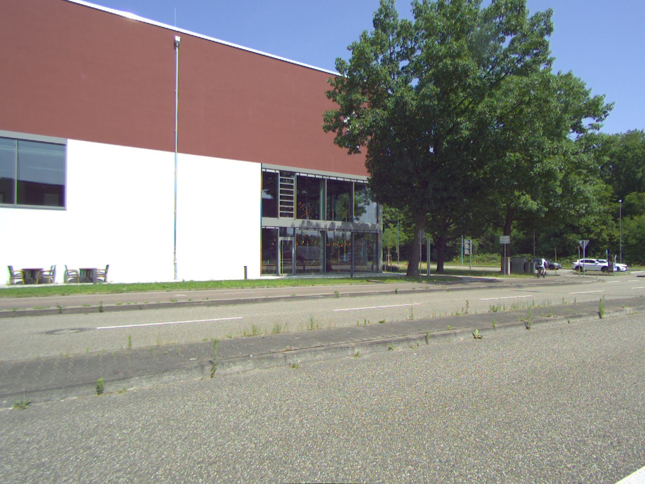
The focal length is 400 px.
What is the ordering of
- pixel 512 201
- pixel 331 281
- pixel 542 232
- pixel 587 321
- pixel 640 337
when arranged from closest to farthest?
1. pixel 640 337
2. pixel 587 321
3. pixel 331 281
4. pixel 512 201
5. pixel 542 232

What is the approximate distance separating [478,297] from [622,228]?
2742 inches

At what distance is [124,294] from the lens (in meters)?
13.2

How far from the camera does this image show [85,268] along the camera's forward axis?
68.1 ft

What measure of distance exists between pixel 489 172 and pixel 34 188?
37704mm

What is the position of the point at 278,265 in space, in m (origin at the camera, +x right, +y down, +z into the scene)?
(-2.99, 1.50, 26.96)

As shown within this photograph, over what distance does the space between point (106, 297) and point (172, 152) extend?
13.1 meters

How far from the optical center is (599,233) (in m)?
66.7

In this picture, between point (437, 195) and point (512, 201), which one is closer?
point (437, 195)

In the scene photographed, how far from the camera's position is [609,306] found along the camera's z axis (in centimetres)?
912

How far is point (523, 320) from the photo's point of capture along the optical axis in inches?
290

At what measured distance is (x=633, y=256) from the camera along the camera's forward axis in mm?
64282

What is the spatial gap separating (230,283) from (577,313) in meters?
12.5

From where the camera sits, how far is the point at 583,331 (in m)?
6.95

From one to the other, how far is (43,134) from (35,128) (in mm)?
416

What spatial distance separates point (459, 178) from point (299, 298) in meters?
13.0

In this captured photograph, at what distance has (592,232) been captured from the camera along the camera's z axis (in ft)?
220

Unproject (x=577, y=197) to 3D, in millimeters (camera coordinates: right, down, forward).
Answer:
(25028, -4245, 38556)

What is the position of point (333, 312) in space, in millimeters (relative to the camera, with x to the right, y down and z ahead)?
(259, 1676, 9787)

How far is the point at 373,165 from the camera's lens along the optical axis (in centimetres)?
2389

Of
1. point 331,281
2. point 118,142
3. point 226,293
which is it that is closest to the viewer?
point 226,293

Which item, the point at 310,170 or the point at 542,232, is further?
the point at 542,232
